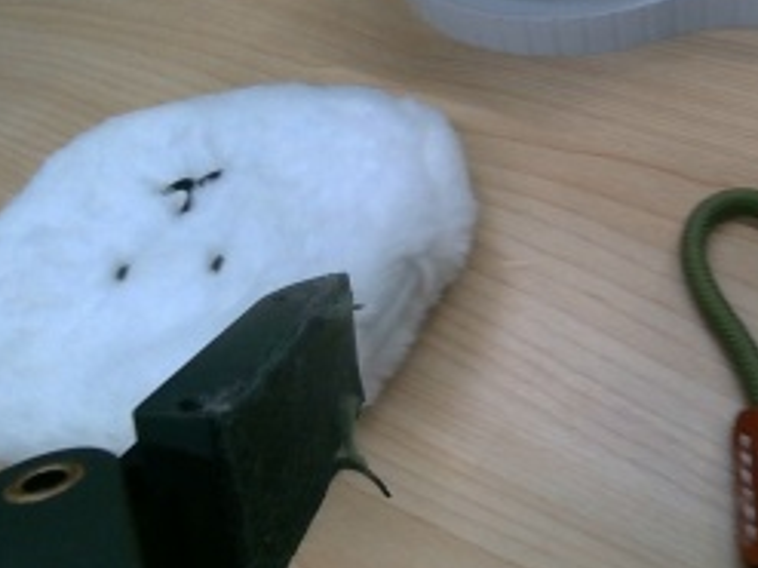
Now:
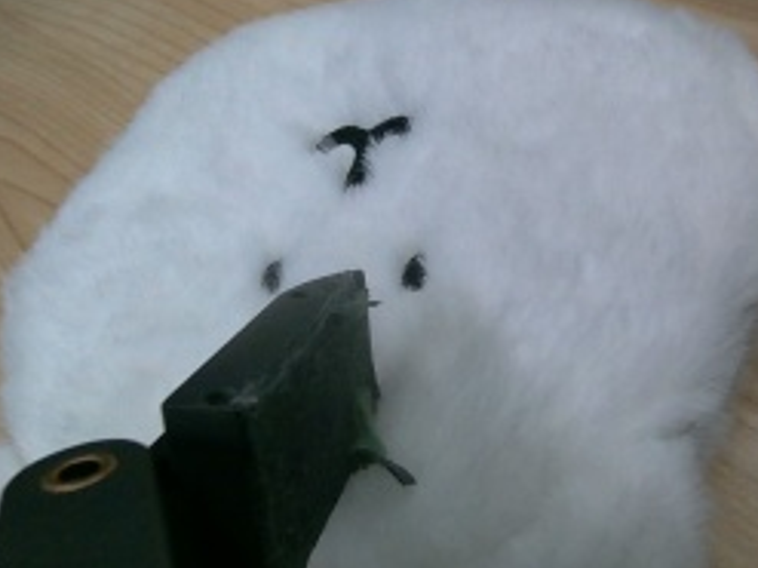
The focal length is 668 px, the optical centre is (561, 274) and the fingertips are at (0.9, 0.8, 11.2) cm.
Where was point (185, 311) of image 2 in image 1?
[58, 294]
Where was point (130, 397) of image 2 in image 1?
[15, 346]
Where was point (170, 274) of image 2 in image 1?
[49, 273]
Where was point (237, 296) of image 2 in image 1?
[96, 284]
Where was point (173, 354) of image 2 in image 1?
[49, 321]
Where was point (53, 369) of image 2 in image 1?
out of view
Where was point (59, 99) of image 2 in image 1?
out of view
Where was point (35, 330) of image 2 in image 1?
out of view
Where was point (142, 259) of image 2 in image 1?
[29, 265]
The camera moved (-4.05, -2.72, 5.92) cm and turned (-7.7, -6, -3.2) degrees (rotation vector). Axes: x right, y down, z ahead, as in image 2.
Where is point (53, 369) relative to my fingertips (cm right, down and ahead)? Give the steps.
Match in image 1: out of view, so can't triangulate
Estimated depth ≈ 10.8 cm
Right of the camera = (x - centre x) * depth / focal length = (53 - 561) * 10.8 / 668 = -8.2 cm
Down from the camera = (y - centre y) * depth / focal length = (369 - 274) * 10.8 / 668 = 1.5 cm
From the fingertips = (right, down, depth) - fingertips = (-8.2, 1.5, 10.8) - (0.9, 0.8, 11.2) = (-9.1, 0.7, -0.4) cm
Is that point where the fingertips would close? no
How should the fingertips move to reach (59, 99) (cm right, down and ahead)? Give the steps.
Match in image 1: out of view, so can't triangulate
Estimated depth ≈ 19.7 cm
Right of the camera ≈ -15.0 cm
Down from the camera ≈ -5.2 cm
From the fingertips = (right, down, depth) - fingertips = (-15.0, -5.2, 19.7) - (0.9, 0.8, 11.2) = (-15.9, -6.0, 8.5) cm
Is that point where the fingertips would close? no
